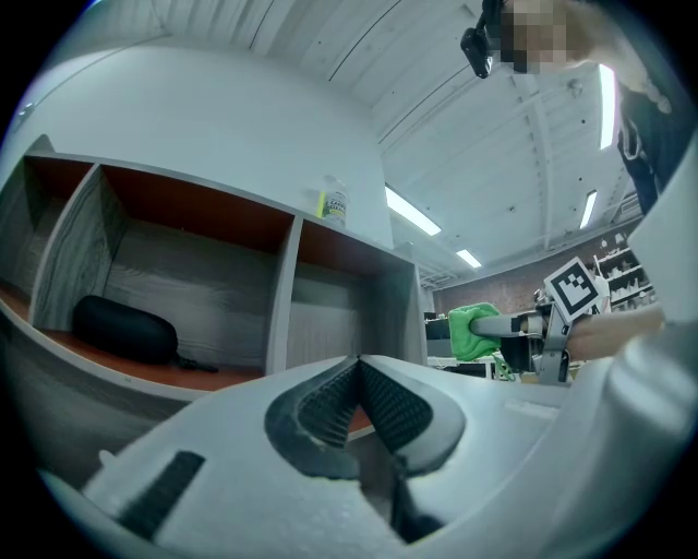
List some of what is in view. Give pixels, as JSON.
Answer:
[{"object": "black case", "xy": [123, 329]}]

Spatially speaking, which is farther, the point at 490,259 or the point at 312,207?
the point at 490,259

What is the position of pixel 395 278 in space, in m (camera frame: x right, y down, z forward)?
(0.101, 0.003, 0.374)

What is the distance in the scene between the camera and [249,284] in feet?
0.84

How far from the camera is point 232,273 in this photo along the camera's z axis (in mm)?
244

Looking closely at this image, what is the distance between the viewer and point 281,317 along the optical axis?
0.522ft

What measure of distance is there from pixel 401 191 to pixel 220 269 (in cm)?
227.4

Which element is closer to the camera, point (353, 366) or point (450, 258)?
point (353, 366)

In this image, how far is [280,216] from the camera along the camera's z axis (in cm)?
20.1

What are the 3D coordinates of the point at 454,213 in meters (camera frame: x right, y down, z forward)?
(1.638, -1.024, 2.288)

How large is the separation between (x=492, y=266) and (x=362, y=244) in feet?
18.01

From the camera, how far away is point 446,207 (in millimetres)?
2199

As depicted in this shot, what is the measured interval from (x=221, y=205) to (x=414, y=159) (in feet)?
6.72

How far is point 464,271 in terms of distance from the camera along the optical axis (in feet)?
14.19

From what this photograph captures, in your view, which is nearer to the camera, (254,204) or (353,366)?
(353,366)

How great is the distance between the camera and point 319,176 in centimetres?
43.2

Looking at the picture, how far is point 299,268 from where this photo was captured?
1.066ft

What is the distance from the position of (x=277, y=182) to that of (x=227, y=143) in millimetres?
181
